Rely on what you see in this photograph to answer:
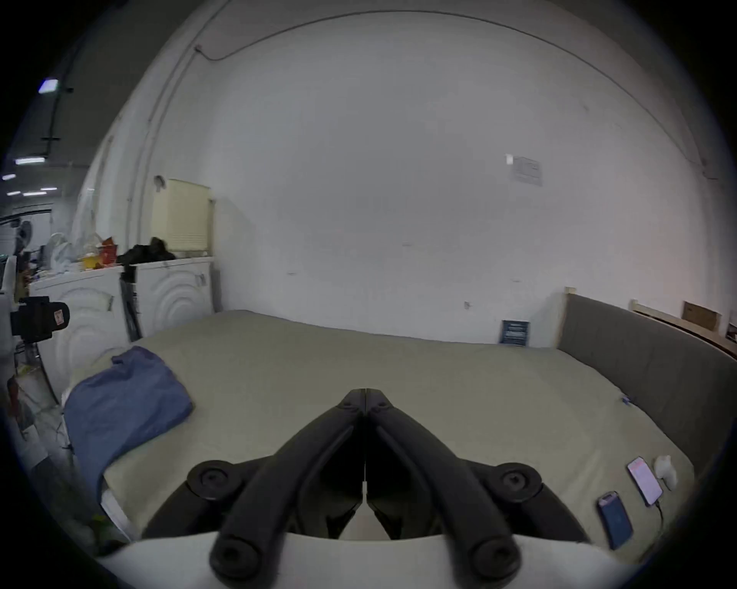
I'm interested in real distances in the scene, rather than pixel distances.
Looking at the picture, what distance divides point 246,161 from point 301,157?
0.455 metres

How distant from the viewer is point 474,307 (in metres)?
1.056

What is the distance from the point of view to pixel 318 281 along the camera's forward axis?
118.9 cm

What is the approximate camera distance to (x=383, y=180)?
3.419 feet

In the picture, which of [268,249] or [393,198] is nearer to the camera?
[393,198]

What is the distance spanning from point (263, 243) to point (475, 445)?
1.394m

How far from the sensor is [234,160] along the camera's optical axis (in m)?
1.175

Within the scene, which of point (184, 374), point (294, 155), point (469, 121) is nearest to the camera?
point (184, 374)

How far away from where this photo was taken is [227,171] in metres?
1.200

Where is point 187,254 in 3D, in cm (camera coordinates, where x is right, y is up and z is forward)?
(-116.5, 26.0, 107.1)

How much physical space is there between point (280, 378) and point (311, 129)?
1.349 m

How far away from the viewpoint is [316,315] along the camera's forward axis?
4.003 ft

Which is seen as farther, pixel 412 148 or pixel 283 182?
pixel 283 182

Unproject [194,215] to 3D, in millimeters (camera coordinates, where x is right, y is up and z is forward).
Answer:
(-1139, 518, 1061)

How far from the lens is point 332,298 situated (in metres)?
1.188

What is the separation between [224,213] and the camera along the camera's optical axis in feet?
4.101

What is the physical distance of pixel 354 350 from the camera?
34.48 inches

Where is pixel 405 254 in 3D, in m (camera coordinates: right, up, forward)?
(0.186, 0.205, 1.083)

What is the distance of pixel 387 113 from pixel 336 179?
50.9cm

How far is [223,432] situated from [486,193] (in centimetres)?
139.5

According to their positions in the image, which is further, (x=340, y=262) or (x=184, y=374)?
(x=340, y=262)

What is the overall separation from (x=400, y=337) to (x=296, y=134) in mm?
1357

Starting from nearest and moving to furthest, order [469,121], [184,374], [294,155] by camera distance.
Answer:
[184,374] → [469,121] → [294,155]
